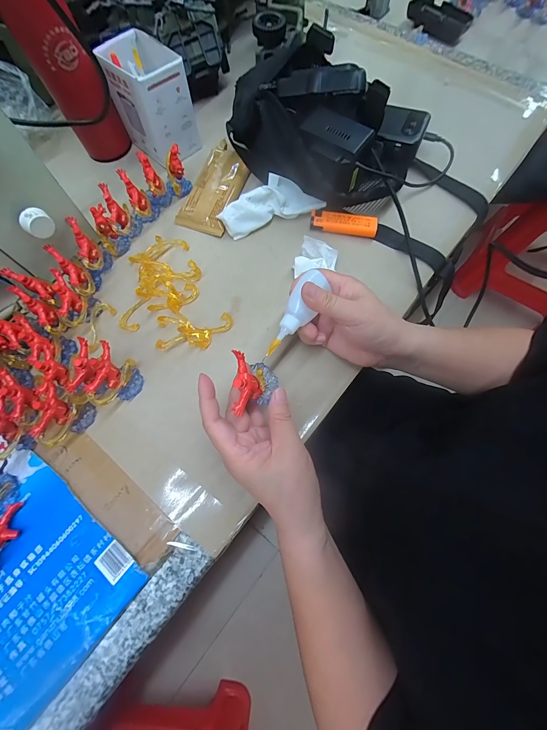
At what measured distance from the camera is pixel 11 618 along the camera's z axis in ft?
0.802

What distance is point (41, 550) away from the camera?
260 mm

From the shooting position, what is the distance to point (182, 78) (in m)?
0.354

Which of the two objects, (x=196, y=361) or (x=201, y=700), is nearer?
(x=196, y=361)

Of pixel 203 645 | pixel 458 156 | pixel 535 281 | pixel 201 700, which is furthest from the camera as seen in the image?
pixel 535 281

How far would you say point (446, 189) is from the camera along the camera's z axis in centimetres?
39.1

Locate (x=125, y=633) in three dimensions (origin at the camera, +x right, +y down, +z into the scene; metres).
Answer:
(-0.122, 0.222, 0.248)

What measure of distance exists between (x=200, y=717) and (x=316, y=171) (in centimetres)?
115.1

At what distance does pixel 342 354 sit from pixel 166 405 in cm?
18.6

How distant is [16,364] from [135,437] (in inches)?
5.90

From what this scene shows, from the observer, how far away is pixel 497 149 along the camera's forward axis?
19.53 inches

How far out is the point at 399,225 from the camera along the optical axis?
1.198 ft

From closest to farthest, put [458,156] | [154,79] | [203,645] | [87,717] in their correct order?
1. [87,717]
2. [154,79]
3. [458,156]
4. [203,645]

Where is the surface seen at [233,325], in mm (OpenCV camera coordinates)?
(-44, -44, 329)

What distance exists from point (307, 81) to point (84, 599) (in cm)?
55.7

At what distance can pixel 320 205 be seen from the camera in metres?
0.368

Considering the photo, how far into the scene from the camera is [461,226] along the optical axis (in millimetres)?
377

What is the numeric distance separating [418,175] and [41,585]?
614 millimetres

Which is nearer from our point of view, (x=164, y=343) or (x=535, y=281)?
(x=164, y=343)

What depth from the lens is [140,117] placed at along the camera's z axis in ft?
1.220

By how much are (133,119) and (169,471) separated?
0.437m

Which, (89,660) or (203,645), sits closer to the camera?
(89,660)

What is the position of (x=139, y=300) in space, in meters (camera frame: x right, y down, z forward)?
(-0.153, -0.073, 0.343)
